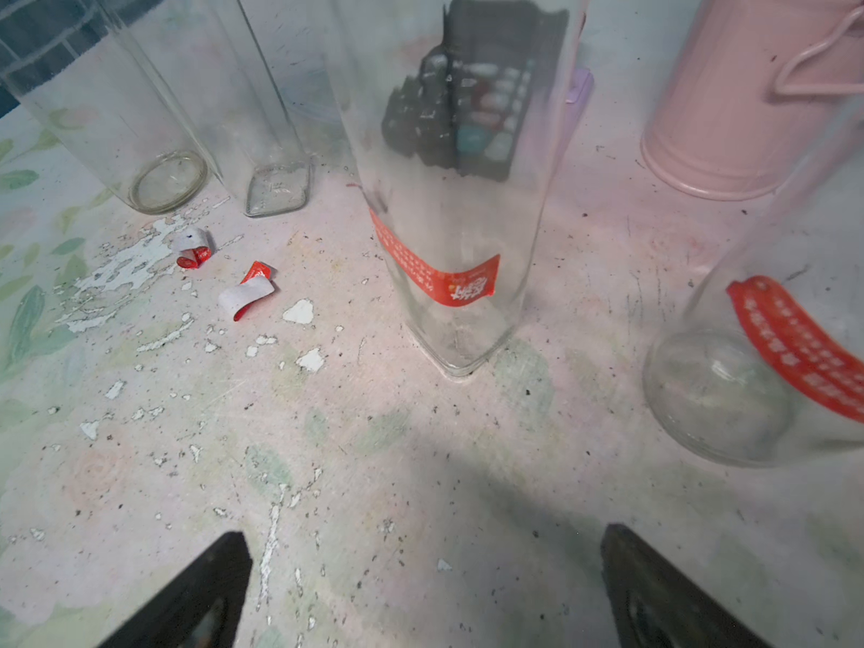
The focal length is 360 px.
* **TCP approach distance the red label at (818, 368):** 0.04 m
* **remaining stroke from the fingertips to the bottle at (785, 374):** 0.04 m
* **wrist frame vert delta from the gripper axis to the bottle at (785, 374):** up by 0.02 m
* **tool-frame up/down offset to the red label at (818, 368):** up by 0.03 m
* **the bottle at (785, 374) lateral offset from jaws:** right by 0.13 m
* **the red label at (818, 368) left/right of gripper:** right
